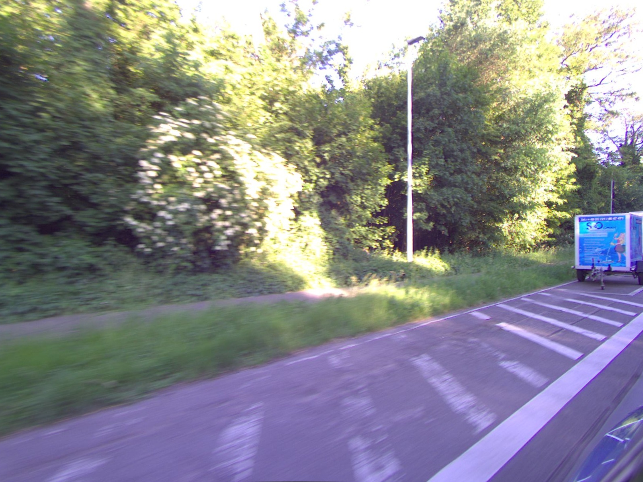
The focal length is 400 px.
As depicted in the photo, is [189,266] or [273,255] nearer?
[189,266]

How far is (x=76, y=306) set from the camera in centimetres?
706

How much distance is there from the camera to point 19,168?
22.5 ft

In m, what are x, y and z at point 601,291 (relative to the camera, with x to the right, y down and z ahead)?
(7.26, 1.27, 10.84)

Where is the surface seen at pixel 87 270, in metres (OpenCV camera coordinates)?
(-4.64, 0.57, 7.65)

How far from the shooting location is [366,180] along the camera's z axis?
18827mm

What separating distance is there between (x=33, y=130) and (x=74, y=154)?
0.82 metres

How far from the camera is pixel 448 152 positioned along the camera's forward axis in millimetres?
20360

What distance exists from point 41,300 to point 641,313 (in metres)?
10.9

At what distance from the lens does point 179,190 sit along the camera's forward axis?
27.5 ft

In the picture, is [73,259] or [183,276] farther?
[183,276]

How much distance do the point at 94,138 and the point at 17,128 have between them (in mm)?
2027

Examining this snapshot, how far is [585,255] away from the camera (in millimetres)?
12660

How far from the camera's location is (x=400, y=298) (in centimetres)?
849

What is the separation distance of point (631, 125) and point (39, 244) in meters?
81.3

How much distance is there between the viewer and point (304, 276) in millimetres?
11059

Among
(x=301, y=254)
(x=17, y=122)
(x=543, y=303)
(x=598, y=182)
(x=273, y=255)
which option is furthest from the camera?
(x=598, y=182)

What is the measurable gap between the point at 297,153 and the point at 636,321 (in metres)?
9.69

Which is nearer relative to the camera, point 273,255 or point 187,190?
point 187,190

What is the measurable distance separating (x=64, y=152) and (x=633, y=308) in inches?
482

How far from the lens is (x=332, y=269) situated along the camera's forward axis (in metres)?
12.4

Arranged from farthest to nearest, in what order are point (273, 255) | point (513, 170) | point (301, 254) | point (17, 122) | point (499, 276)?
point (513, 170) > point (301, 254) > point (273, 255) > point (499, 276) > point (17, 122)

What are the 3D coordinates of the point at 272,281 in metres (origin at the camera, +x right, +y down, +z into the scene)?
(-1.27, 1.00, 10.23)
